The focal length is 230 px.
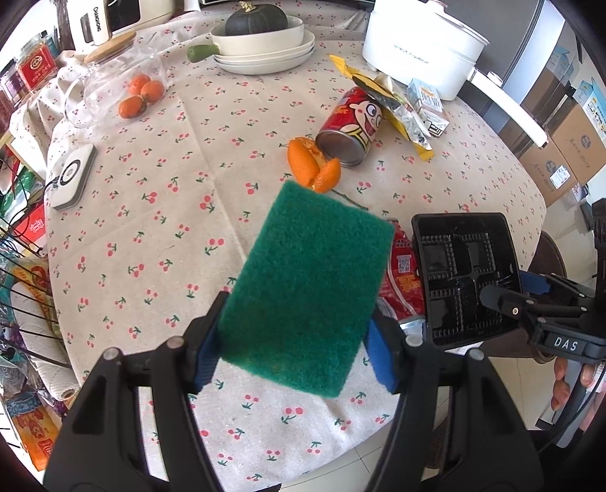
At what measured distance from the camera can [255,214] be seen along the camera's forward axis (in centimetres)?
20.0

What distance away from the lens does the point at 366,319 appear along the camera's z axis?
0.09 metres

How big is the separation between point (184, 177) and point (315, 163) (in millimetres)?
130

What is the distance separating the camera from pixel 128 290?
0.16 m

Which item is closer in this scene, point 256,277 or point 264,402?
point 256,277

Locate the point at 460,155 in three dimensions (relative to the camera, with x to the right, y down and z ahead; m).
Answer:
(0.242, -0.119, 0.256)

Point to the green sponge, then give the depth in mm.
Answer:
[306, 287], 93 mm

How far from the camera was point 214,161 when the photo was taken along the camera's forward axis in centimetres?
22.0

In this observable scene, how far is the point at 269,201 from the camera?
20.6 cm

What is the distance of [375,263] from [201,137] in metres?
0.23

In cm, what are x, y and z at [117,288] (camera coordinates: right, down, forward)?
(-15.7, 4.5, 16.2)

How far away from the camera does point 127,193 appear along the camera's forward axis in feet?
0.65

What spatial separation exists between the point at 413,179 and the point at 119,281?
307 mm

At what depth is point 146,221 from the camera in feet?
0.62

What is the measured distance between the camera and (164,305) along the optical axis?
162mm

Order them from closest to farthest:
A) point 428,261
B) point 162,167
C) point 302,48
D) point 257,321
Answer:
1. point 257,321
2. point 428,261
3. point 162,167
4. point 302,48

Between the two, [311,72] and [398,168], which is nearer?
[398,168]

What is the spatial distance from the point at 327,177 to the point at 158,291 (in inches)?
6.68

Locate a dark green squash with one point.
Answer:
[255,19]
